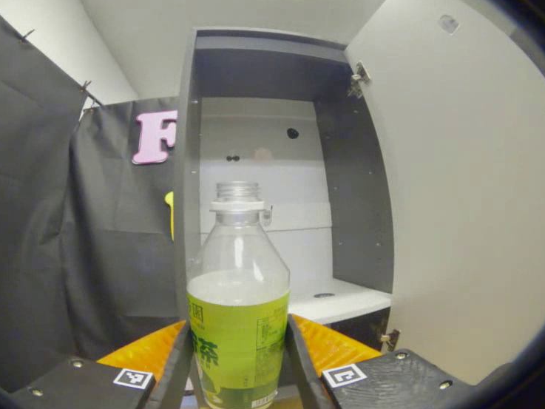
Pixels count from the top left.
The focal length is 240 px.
The distance between the lens and the spot at pixel (259, 180) is 25 inches.
Seen from the camera, the spot at pixel (55, 231) lies at a depth of 26 inches.
Measured from the camera, the closer of the spot at pixel (70, 165) and the spot at pixel (272, 174) is the spot at pixel (272, 174).
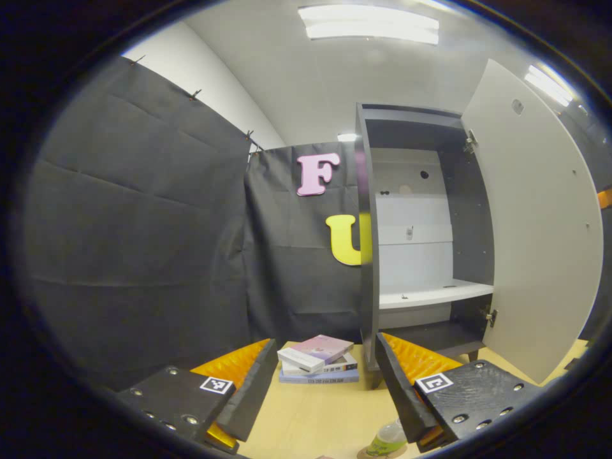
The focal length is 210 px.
The distance between the lens and the spot at pixel (329, 279) is 40 inches.
Seen from the camera, the spot at pixel (306, 97) lies at a depth of 78 inches.
Measured from the camera, the closer of the spot at pixel (477, 277) and the spot at pixel (284, 189) is the spot at pixel (477, 277).
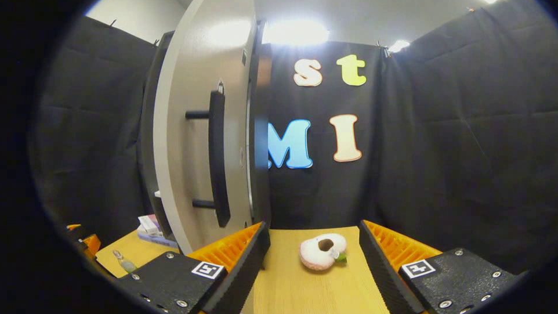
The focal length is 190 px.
The distance between the lens and the spot at pixel (355, 227) is 29 inches.
Seen from the camera, the spot at pixel (386, 56) lies at a depth of 35 inches.
Measured from the camera, the closer of the spot at pixel (288, 133) and the spot at pixel (433, 122) is the spot at pixel (433, 122).
